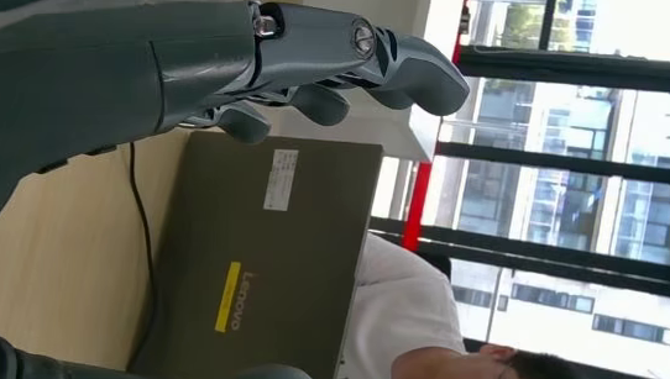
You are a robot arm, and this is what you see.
The depth at pixel x=32, y=270 is 1.1 feet.
The photo places pixel x=42, y=206 at a depth of 1.2 feet.
In this image, the depth of pixel x=593, y=225 is roughly 6.5 feet.
The nearer to the camera, of pixel x=256, y=245 and pixel x=479, y=305, is pixel x=256, y=245.
Pixel x=518, y=27 is at a depth of 7.4 feet.
In this image, the depth of pixel x=462, y=182 is roughly 7.2 feet.
A straight line from pixel x=42, y=206 to pixel x=479, y=305 would be 6.4 feet long.
